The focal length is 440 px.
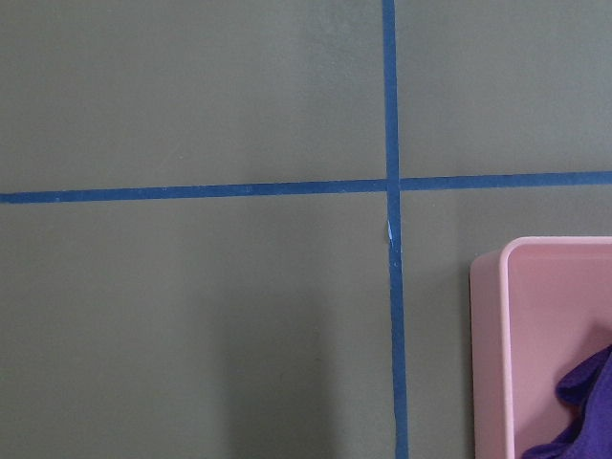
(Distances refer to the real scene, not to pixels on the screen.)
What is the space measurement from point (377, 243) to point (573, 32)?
23.1 centimetres

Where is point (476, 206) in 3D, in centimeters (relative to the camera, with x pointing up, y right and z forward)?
(1.7, 13.5, 35.1)

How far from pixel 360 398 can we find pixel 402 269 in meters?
0.108

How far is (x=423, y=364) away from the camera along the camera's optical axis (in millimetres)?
348

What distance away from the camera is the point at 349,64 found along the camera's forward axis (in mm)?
370

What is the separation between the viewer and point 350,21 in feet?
1.221

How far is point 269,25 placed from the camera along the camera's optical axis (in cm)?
37.9

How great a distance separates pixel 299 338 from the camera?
1.178ft

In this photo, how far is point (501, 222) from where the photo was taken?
1.144ft

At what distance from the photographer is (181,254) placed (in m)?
0.374

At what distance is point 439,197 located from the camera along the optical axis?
13.97 inches

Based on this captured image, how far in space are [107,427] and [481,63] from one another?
43.2 cm

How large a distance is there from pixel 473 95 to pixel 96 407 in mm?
407

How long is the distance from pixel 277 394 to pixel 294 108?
236 mm

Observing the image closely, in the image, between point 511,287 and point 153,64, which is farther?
point 153,64

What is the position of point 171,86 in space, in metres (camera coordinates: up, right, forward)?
(0.123, -0.118, 0.385)

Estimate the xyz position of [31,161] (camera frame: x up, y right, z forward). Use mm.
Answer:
(60, -246, 394)

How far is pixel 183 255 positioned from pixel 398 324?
18.6 cm

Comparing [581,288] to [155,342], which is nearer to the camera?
[581,288]

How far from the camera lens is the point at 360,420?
350 millimetres
